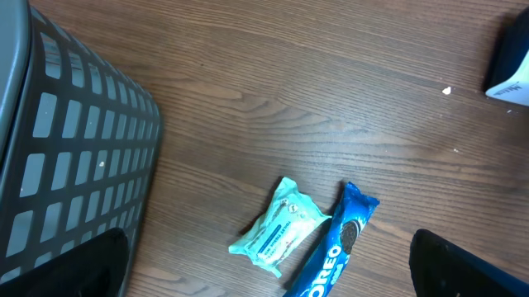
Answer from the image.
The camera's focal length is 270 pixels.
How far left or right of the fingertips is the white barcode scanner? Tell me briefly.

About 0.300m right, I think.

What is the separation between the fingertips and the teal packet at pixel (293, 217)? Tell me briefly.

Close to 0.270m.

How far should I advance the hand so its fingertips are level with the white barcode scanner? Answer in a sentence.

I'd say 0.260m.

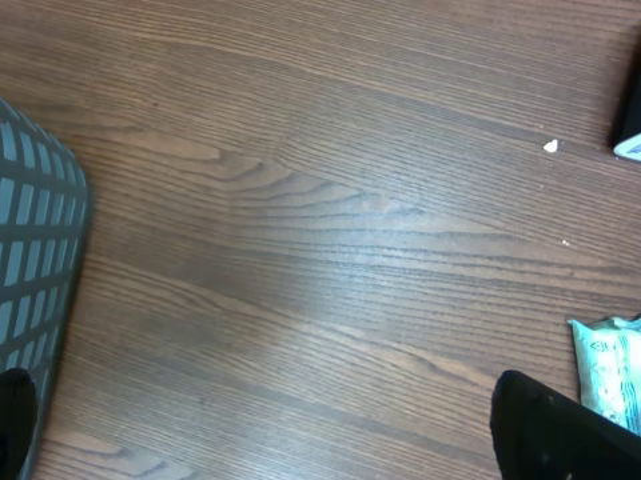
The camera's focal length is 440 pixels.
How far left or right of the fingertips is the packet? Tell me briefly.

About 0.306m right, I think.

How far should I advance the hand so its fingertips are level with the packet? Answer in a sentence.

I'd say 0.214m.

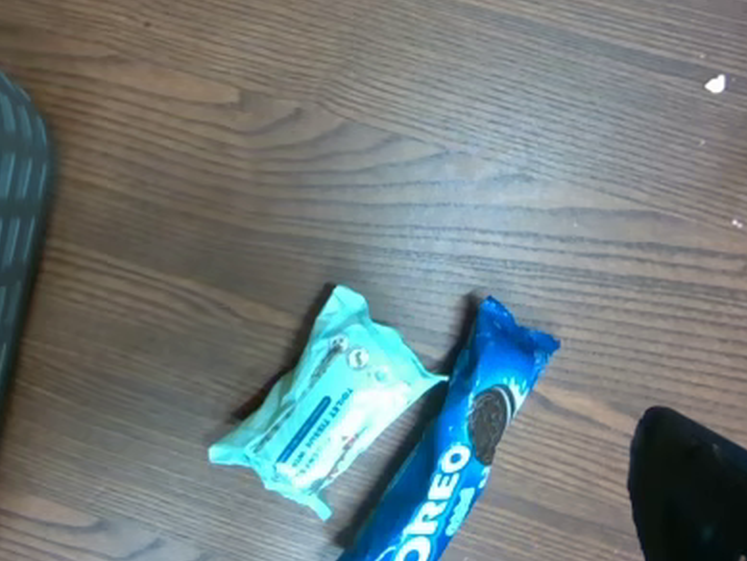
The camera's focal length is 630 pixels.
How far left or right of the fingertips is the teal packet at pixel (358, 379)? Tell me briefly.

About 0.036m right, I think.

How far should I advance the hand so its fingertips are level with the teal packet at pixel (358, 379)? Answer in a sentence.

I'd say 0.210m.

